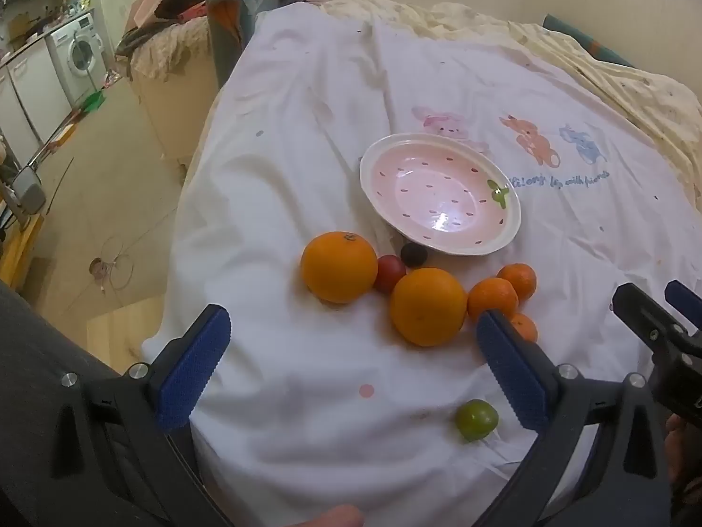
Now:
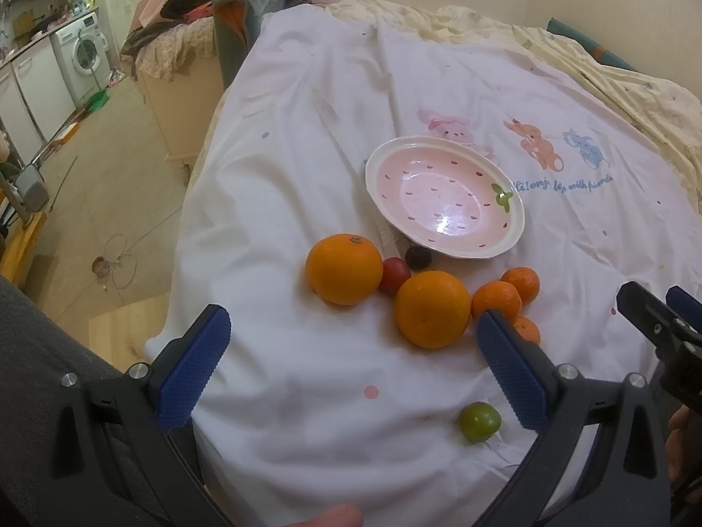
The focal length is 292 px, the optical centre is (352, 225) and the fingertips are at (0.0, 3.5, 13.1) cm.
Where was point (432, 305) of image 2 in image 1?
[428, 303]
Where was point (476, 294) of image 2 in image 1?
[472, 292]
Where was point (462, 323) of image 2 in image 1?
[458, 321]
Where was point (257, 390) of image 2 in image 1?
[253, 391]
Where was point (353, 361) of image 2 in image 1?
[348, 360]
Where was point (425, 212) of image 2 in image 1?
[420, 209]
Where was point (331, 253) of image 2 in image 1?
[324, 251]
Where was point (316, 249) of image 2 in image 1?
[310, 247]
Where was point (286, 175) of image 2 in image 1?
[280, 174]
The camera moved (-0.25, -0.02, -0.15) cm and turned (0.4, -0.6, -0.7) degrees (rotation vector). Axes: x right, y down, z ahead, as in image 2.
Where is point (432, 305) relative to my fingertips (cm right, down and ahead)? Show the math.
Match in image 1: (428, 303)
Lens distortion: small
With the camera's turn undone = (428, 303) rotated by (-0.4, 0.6, 0.7) degrees = (430, 306)
Shift in x = 430 − 432 = -2 px, too small to triangulate
Estimated depth ≈ 20.9 cm
Right of the camera ≈ 6.0 cm
Down from the camera ≈ 6.1 cm
From the fingertips = (right, down, depth) − fingertips = (6.0, 6.1, 20.9) − (0.0, 3.5, 13.1) = (6.0, 2.6, 7.8) cm
Between the fingers? no
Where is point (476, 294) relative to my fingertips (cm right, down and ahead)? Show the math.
Match in image 1: (472, 292)
Lens distortion: small
With the camera's turn undone = (472, 292) rotated by (-0.4, 0.6, 0.7) degrees = (475, 296)
Shift in y = 296 − 294 = 2 px, too small to triangulate
Estimated depth ≈ 22.7 cm
Right of the camera ≈ 10.5 cm
Down from the camera ≈ 5.9 cm
From the fingertips = (right, down, depth) − fingertips = (10.5, 5.9, 22.7) − (0.0, 3.5, 13.1) = (10.5, 2.4, 9.6) cm
Between the fingers? no
